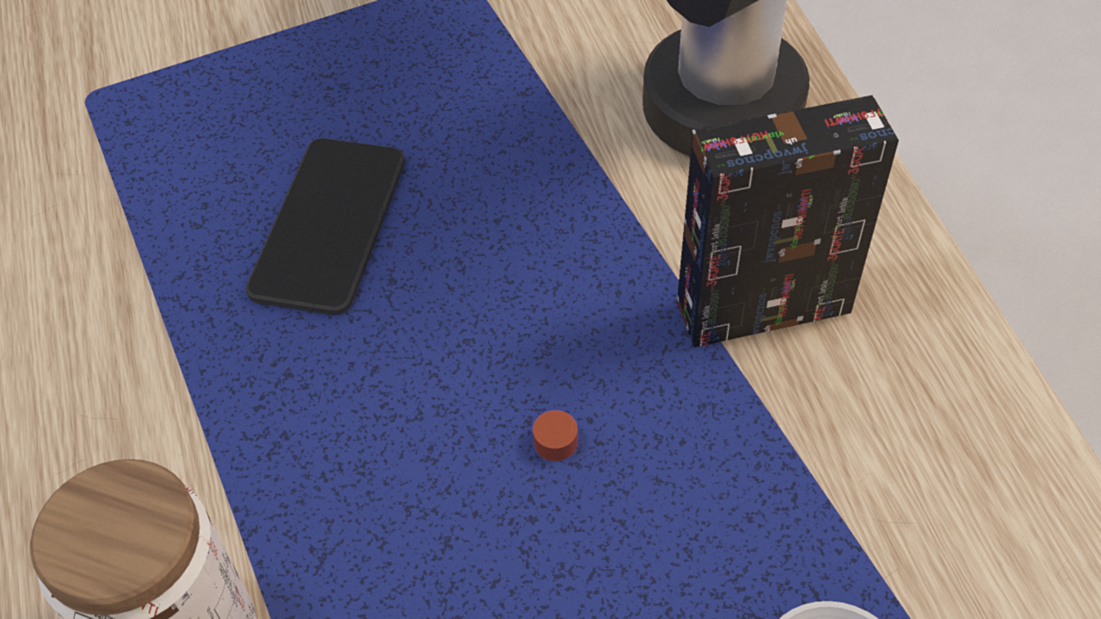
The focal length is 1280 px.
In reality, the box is 0.11 m wide.
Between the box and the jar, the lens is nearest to the jar.
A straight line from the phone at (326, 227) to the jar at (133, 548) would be 0.32 m long.
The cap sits 0.73 m from the camera.
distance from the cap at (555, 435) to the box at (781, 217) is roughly 0.18 m
